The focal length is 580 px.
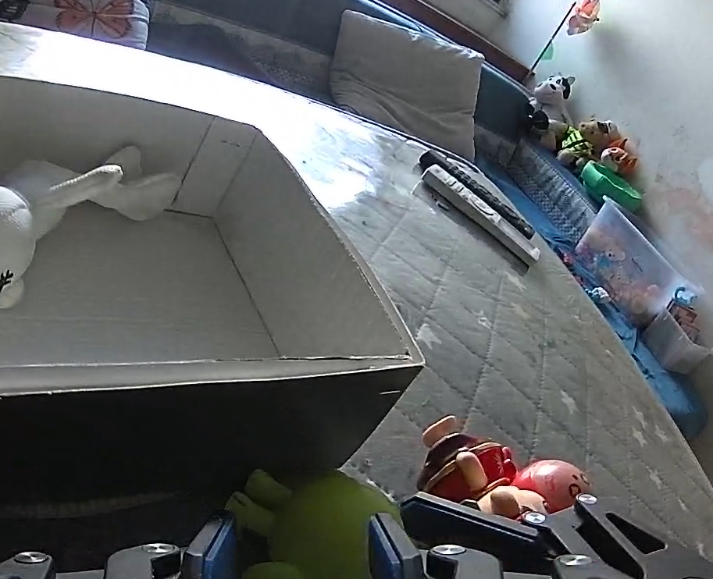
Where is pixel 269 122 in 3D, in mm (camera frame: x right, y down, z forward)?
(-82, -165, 547)

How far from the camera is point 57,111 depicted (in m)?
0.258

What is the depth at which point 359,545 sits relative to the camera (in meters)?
0.171

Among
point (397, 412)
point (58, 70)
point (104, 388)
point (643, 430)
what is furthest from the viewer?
point (643, 430)

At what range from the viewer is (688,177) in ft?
6.526

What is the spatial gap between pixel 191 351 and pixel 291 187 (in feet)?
0.324

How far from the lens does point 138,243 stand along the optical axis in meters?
0.295

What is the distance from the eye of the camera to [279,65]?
188.6cm

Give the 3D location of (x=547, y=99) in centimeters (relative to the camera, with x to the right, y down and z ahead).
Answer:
(86.3, -87.6, 243.4)

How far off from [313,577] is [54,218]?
186 mm

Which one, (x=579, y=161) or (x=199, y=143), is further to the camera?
(x=579, y=161)

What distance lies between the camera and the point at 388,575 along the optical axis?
108 mm

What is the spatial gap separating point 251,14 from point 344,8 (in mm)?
335

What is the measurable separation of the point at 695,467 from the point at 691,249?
1732mm

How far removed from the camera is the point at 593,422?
0.441m

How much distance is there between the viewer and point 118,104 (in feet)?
0.902

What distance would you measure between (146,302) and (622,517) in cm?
22.8

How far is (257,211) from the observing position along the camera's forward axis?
31.6 cm

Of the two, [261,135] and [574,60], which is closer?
[261,135]

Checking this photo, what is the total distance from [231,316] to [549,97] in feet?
8.193

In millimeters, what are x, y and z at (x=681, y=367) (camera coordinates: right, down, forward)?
(1130, 227, 1777)

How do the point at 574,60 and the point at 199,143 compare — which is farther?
the point at 574,60

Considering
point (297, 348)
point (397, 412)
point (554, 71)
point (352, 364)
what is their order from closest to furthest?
point (352, 364) → point (297, 348) → point (397, 412) → point (554, 71)
